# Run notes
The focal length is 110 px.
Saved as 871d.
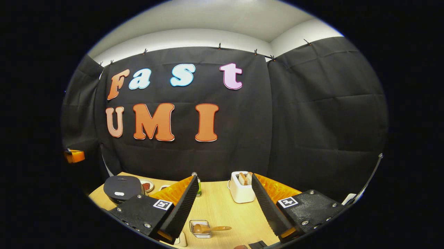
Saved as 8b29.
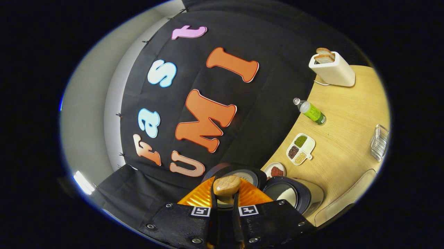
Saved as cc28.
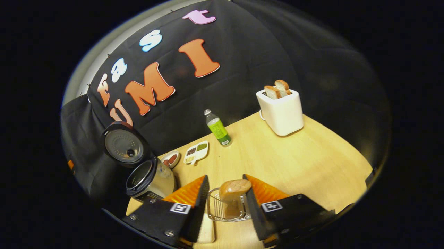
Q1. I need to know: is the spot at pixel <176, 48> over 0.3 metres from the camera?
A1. Yes

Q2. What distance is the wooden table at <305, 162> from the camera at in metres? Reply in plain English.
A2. Looks like 0.227 metres.

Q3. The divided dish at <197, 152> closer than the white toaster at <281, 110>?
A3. No

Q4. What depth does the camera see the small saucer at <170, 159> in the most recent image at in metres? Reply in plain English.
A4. It's 0.649 metres away.

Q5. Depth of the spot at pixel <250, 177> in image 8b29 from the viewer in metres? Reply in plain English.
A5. 0.354 metres from the camera.

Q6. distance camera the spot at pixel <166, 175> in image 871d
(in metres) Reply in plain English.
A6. Its depth is about 0.763 metres.

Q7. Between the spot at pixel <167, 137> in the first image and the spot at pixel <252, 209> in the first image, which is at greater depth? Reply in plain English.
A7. I'd go with the spot at pixel <167, 137> in the first image.

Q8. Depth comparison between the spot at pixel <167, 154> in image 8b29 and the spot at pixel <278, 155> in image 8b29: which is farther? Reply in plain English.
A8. The spot at pixel <167, 154> in image 8b29, I'd say.

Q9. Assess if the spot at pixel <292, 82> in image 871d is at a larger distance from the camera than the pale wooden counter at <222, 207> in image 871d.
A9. Yes

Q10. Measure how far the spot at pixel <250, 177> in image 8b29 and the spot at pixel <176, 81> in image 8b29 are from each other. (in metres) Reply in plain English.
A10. About 0.691 metres, straight-line.

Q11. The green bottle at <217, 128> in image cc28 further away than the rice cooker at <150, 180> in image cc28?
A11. Yes

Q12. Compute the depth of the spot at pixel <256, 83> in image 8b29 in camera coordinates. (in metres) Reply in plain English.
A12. Looks like 0.565 metres.

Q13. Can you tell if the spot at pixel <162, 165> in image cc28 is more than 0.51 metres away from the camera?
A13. No

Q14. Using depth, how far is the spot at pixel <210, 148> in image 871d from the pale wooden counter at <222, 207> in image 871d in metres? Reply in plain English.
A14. 0.488 metres

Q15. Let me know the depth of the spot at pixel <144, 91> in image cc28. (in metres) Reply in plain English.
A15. I'd estimate 0.599 metres.

